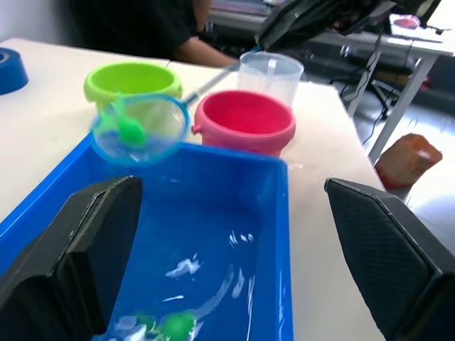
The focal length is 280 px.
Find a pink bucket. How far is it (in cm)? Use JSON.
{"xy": [254, 110], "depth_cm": 33.9}
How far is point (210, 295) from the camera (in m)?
0.209
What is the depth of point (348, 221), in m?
0.086
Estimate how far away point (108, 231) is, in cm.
6.8
